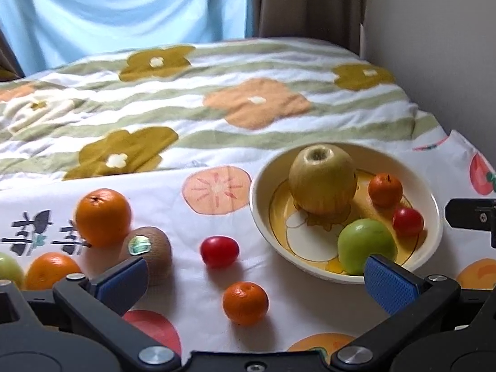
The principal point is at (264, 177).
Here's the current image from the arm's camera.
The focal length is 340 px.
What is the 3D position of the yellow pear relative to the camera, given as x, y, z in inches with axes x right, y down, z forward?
(2.5, -0.1, 12.6)
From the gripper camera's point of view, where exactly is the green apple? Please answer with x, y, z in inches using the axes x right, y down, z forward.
(3.6, 2.0, 10.4)
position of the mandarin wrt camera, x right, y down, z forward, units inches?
(-0.3, 3.7, 9.8)
